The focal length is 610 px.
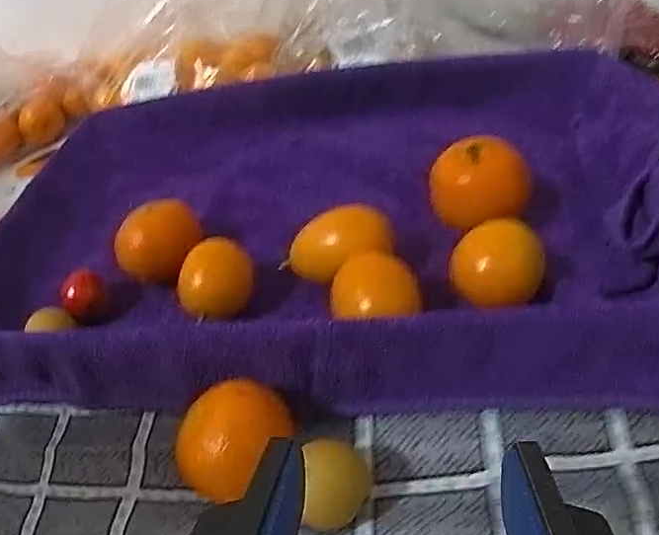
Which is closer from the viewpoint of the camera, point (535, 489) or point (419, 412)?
point (535, 489)

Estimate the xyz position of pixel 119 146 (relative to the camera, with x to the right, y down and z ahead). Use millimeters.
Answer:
(-134, -77, 365)

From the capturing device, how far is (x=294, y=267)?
0.246m

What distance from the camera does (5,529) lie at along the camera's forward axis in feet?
0.632

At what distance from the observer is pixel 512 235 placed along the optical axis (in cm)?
21.0

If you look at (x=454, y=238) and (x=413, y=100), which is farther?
(x=413, y=100)

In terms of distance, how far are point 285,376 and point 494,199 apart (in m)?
0.109

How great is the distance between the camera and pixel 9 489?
20.8cm

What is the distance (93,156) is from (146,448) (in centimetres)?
21.6

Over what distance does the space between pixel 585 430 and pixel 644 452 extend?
2.1 centimetres

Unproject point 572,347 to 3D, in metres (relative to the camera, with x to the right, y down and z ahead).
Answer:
(0.074, 0.024, 0.175)

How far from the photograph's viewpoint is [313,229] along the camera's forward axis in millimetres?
241

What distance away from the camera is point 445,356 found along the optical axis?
18.6 cm

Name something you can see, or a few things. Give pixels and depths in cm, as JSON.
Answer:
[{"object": "yellow fruit", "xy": [337, 484], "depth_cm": 16.7}, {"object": "small red fruit", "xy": [87, 292], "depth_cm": 25.5}, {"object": "purple towel", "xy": [352, 121], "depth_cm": 34.9}, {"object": "loose orange", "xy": [229, 439], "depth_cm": 17.2}]

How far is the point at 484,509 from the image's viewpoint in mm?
168

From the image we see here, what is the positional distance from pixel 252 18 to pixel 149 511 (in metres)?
0.340

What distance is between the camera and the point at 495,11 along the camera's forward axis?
1.084 ft

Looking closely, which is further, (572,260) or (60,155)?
(60,155)
